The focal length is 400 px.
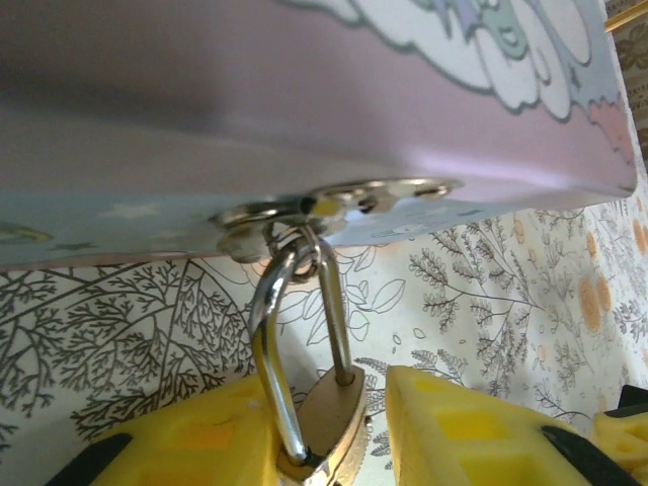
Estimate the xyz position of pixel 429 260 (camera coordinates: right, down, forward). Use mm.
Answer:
(41, 7, 160)

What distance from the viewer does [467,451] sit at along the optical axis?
0.059 meters

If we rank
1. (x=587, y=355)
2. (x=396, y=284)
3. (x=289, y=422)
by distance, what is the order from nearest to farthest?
(x=289, y=422), (x=396, y=284), (x=587, y=355)

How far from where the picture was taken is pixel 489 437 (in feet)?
0.234

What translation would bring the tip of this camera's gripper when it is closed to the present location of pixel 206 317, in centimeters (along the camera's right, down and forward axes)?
(-3.1, -1.7, 0.1)

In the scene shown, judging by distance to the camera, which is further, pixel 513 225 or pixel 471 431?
pixel 513 225

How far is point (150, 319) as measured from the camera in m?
0.087

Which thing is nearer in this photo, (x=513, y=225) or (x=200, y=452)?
(x=200, y=452)

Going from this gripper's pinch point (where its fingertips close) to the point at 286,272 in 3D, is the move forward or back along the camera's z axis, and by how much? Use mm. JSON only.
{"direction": "back", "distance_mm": 29}

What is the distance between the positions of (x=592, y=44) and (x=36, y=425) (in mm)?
137

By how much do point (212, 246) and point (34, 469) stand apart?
50mm

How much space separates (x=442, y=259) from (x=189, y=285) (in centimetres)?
10.9

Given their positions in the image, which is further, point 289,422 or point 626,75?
point 626,75

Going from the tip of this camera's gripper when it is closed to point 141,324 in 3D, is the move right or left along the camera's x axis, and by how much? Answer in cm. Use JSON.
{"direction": "left", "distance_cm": 4.2}

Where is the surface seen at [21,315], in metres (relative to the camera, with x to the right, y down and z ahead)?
(-0.057, 0.013, 0.072)

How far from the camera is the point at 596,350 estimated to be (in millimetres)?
270

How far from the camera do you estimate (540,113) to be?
0.061 m

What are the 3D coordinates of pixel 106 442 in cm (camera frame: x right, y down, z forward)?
(-3.5, 3.2, 6.3)

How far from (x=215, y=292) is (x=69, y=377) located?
0.034 meters

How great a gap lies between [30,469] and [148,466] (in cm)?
2.8

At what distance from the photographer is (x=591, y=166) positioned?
7.3 cm

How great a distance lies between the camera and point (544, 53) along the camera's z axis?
66mm

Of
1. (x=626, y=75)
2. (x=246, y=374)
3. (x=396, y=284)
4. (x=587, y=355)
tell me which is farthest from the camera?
(x=626, y=75)

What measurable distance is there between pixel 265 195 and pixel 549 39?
0.058 metres

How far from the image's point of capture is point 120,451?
0.060m

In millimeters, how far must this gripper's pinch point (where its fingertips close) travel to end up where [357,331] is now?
34

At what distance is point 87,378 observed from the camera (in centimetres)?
7.7
